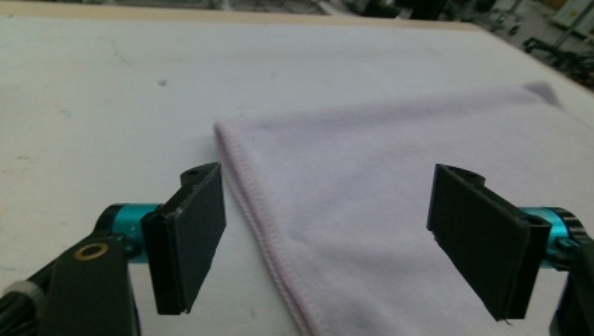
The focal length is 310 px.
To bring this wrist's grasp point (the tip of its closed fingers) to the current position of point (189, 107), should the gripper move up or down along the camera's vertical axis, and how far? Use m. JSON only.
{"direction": "up", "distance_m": 0.046}

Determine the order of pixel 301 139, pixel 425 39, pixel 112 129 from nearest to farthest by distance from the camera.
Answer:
pixel 112 129, pixel 301 139, pixel 425 39

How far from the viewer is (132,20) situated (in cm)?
25.1

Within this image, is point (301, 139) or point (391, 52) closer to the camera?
point (301, 139)

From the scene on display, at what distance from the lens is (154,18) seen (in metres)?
0.262

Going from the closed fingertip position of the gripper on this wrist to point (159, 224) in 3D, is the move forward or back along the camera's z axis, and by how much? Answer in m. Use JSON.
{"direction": "back", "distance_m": 0.050}

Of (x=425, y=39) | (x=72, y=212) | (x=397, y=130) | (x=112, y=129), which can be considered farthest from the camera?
(x=425, y=39)

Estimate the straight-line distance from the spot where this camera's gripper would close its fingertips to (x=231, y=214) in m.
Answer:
0.055

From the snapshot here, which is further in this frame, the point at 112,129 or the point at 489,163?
the point at 489,163

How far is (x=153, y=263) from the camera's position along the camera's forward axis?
0.066 metres

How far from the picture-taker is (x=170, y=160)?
161 millimetres

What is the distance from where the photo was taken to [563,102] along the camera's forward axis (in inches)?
14.31

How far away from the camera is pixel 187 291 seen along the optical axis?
0.227ft

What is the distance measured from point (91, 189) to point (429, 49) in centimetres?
38.1

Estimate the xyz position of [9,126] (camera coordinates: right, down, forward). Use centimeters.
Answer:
(-14.4, -2.1, 15.1)

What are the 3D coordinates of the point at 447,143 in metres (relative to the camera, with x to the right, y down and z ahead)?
(0.118, -0.019, 0.237)

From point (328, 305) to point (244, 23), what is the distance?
0.893 ft

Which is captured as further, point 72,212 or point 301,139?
point 301,139

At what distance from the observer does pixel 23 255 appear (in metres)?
0.113

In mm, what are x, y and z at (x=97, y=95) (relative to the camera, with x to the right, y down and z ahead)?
(-120, -43, 181)

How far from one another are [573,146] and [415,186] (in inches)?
8.42

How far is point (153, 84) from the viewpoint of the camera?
0.656 ft

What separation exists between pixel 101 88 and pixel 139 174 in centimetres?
7.5

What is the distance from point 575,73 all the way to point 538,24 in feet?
3.180

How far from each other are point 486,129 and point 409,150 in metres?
0.104

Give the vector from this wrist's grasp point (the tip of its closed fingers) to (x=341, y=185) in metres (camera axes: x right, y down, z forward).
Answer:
(0.016, 0.003, 0.064)

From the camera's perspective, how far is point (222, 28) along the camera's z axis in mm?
279
